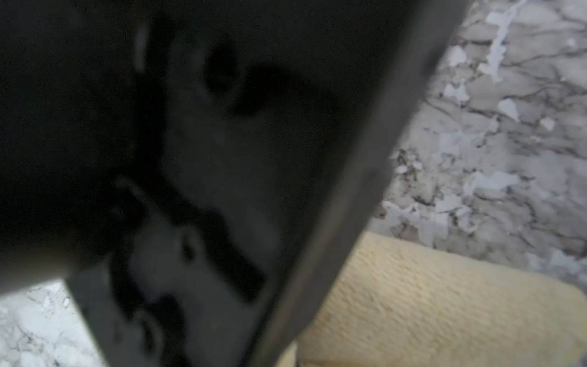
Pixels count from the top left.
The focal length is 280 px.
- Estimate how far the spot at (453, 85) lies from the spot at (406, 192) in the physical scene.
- roughly 0.046 m
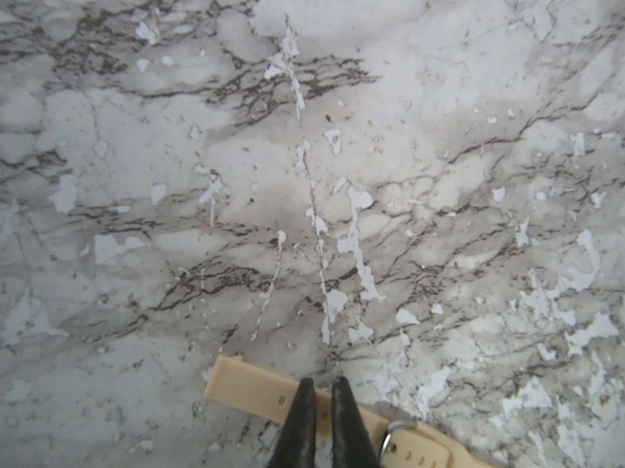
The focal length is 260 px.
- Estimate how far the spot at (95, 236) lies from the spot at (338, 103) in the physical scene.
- roughly 0.098 m
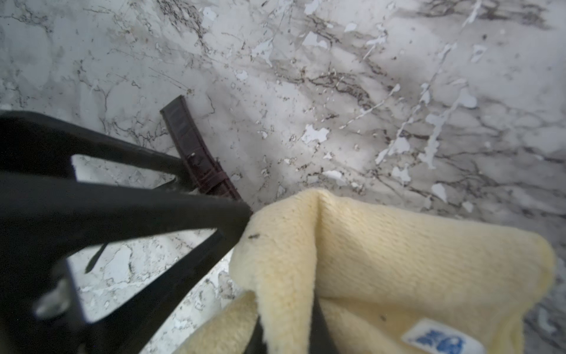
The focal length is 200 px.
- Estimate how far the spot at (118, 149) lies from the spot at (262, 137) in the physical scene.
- roughly 0.074 m
